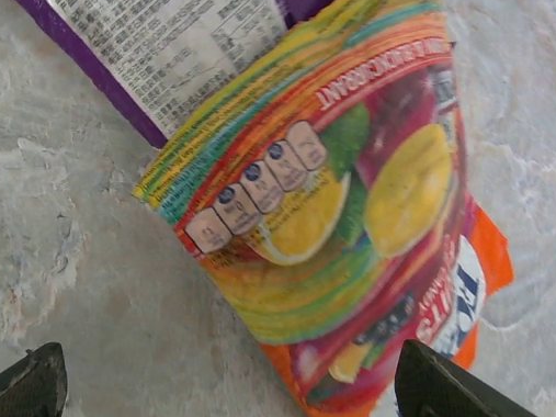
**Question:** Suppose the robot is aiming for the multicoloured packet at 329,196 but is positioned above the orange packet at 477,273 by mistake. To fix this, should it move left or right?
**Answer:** left

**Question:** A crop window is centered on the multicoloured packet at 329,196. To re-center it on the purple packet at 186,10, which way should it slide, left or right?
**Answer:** left

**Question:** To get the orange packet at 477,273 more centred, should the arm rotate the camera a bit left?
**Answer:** no

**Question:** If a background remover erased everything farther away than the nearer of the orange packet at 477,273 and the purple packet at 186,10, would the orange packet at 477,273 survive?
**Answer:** no

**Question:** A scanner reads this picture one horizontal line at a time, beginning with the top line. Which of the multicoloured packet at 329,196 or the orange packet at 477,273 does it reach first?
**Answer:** the multicoloured packet

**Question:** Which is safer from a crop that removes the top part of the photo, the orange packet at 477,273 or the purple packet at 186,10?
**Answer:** the orange packet

